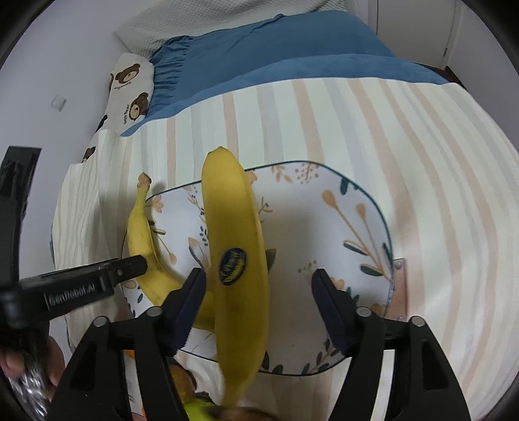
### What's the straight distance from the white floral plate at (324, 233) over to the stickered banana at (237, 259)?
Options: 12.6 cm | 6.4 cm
6.4 cm

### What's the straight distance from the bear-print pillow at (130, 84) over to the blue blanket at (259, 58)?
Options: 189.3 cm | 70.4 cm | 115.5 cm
70.4 cm

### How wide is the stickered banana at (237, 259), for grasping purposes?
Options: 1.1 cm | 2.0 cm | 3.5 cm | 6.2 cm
3.5 cm

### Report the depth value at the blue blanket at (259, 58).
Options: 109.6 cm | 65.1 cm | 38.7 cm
65.1 cm

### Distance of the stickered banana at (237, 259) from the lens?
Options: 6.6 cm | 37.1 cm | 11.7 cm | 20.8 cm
11.7 cm

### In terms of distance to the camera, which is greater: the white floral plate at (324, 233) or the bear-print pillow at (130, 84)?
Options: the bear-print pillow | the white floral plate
the bear-print pillow

